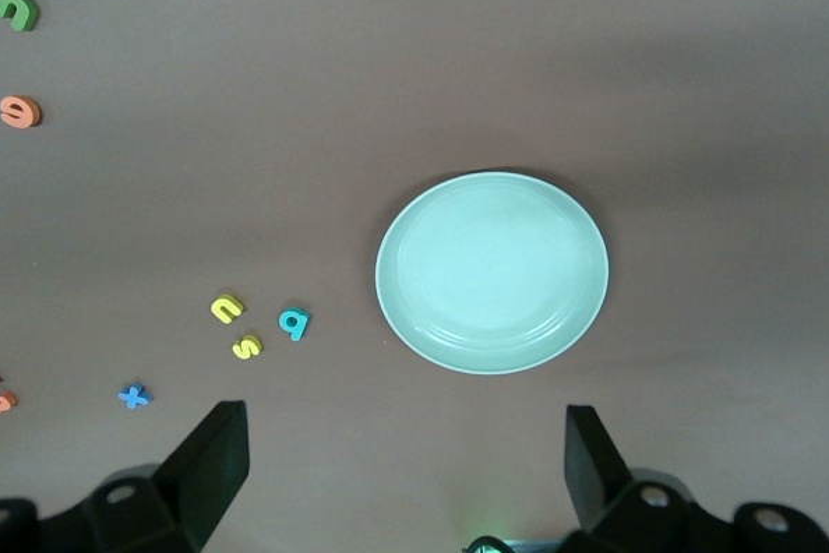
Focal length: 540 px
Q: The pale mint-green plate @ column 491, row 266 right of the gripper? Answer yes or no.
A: Yes
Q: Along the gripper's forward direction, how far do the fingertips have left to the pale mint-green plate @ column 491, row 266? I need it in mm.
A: About 315 millimeters along the axis.
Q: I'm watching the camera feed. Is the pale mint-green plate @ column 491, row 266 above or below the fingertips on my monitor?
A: The pale mint-green plate @ column 491, row 266 appears above the fingertips in the photo.
